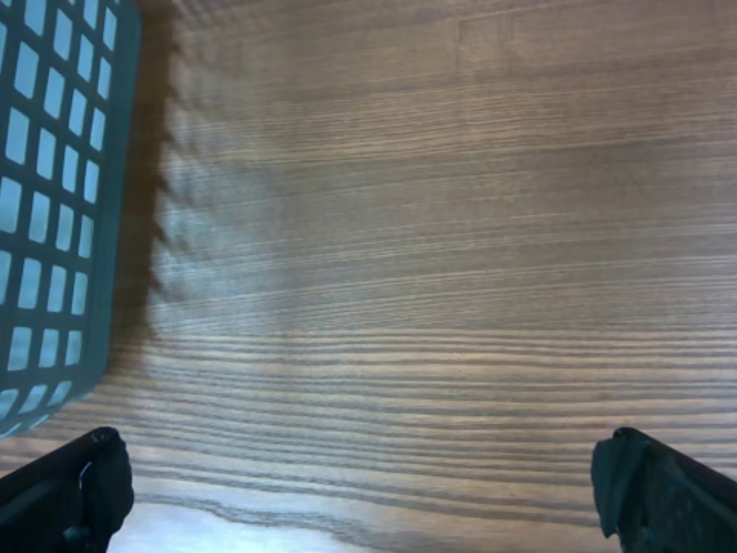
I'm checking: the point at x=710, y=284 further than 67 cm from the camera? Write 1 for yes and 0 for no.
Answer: 0
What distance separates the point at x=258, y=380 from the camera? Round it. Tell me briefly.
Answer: The depth at the point at x=258, y=380 is 34 cm.
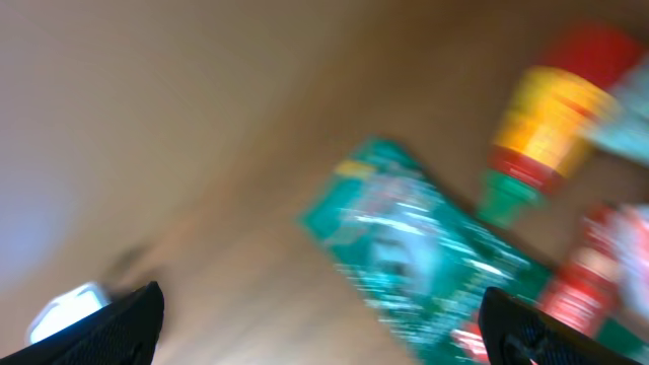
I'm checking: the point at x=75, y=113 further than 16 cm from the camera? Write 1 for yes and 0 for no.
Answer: 1
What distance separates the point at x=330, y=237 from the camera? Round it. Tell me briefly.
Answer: The depth at the point at x=330, y=237 is 37 cm.
